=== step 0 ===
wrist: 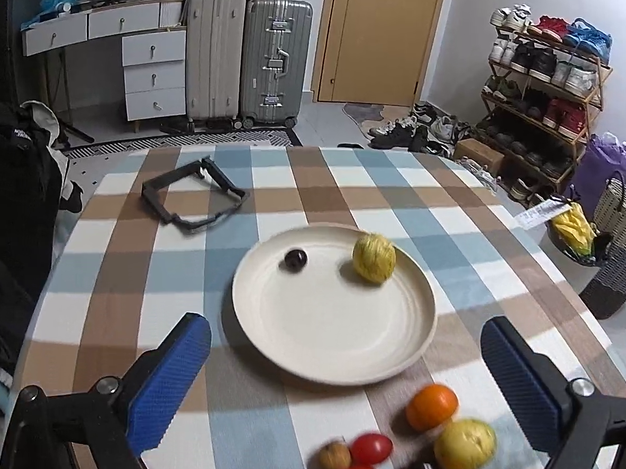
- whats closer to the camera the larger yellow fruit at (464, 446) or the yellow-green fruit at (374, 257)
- The larger yellow fruit.
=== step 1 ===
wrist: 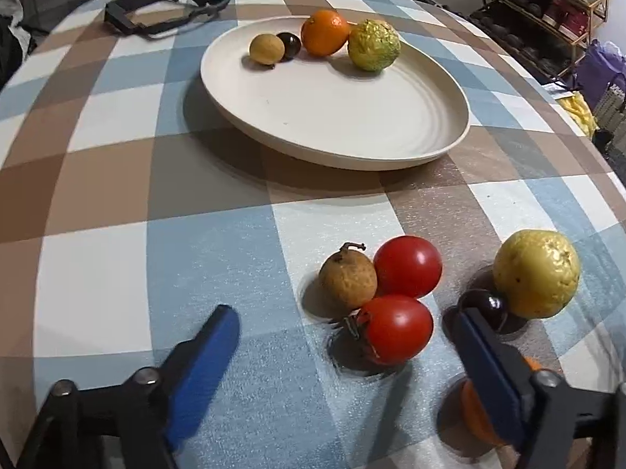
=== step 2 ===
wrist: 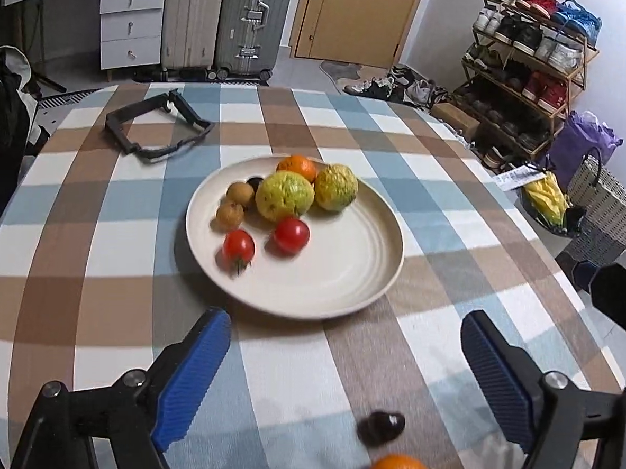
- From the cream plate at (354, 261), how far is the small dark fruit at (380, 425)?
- 15.5 centimetres.
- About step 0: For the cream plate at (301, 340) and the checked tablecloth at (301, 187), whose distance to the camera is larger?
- The checked tablecloth.
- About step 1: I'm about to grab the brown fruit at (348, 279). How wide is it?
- 2.3 centimetres.
